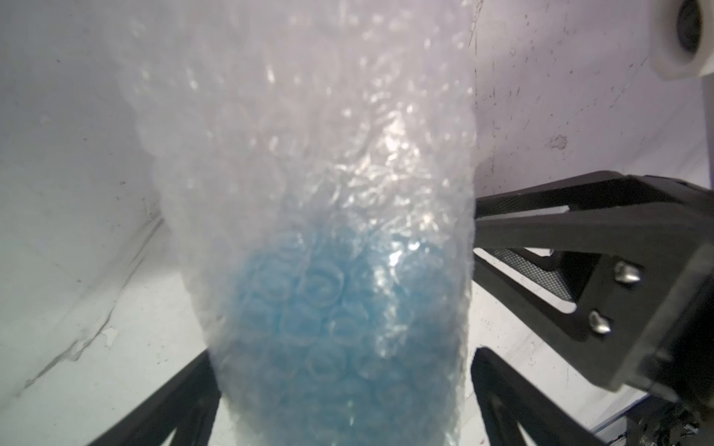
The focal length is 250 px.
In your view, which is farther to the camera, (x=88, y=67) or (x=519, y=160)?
(x=519, y=160)

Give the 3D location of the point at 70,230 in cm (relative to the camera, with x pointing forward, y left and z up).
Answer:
(11.4, 12.9, -0.5)

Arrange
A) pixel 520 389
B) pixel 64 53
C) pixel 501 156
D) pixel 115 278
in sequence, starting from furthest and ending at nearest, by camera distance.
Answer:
1. pixel 501 156
2. pixel 115 278
3. pixel 64 53
4. pixel 520 389

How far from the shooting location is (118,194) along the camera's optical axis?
115mm

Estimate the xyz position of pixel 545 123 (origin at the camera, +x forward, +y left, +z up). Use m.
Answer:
(0.163, -0.125, 0.059)

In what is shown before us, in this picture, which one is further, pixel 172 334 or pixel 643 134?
pixel 643 134

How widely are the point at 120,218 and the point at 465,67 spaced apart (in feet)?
0.624

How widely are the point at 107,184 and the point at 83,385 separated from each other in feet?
0.333

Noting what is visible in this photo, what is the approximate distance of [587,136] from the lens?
0.568ft

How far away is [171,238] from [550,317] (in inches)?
6.75

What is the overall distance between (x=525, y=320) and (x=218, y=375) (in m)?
0.122

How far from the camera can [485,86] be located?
5.78 inches

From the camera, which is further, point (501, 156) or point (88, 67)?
point (501, 156)

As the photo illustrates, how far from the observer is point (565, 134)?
0.552 feet

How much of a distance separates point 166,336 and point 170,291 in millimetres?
25

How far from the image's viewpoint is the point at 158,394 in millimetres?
69

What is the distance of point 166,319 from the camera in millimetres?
132

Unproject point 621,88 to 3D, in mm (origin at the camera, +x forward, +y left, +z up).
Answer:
(171, -185, 85)

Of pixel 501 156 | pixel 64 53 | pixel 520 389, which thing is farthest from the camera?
pixel 501 156

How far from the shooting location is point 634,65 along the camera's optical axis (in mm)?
170

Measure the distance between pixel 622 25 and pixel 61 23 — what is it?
0.299 meters

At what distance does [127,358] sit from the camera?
131 mm

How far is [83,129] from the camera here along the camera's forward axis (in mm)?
107
